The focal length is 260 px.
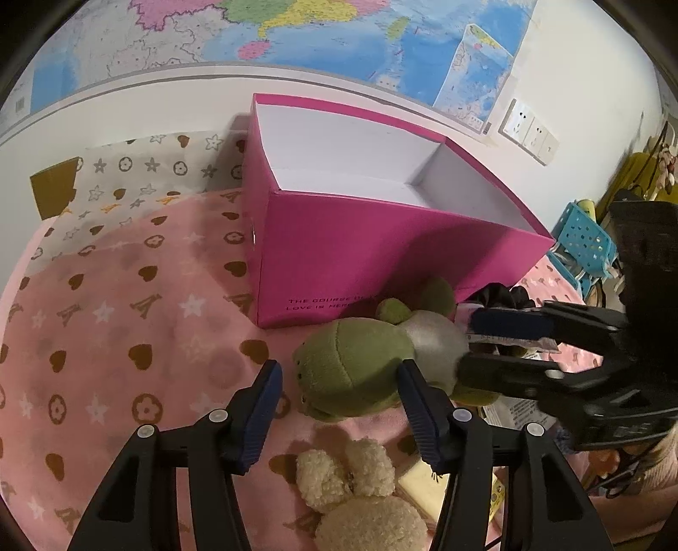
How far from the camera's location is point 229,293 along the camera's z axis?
0.604 feet

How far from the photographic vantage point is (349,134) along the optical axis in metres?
0.299

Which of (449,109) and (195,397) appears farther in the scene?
(449,109)

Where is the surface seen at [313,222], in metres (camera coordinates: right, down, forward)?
(-0.012, -0.033, 0.111)

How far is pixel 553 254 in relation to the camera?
2.404ft

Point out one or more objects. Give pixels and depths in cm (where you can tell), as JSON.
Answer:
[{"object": "blue basket", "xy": [585, 246]}, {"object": "cream curly plush", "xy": [365, 488], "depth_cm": 10.3}, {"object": "green turtle plush", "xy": [352, 369], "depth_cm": 11.0}, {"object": "pink box", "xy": [382, 254], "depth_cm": 14.4}]

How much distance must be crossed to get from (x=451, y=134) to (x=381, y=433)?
1.511 ft

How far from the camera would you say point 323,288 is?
0.155 metres

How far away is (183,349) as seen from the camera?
0.476ft

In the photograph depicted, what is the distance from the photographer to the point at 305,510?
4.12 inches

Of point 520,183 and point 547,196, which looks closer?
point 520,183

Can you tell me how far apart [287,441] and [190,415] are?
58 mm

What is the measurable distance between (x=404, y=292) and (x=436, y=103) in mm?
341

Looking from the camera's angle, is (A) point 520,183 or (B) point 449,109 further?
(A) point 520,183

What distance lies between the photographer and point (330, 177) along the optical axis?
33.3cm

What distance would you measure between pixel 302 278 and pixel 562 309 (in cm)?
18.1

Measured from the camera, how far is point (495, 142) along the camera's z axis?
38.7cm

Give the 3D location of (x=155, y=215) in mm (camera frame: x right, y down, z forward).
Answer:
(-193, -86, 213)
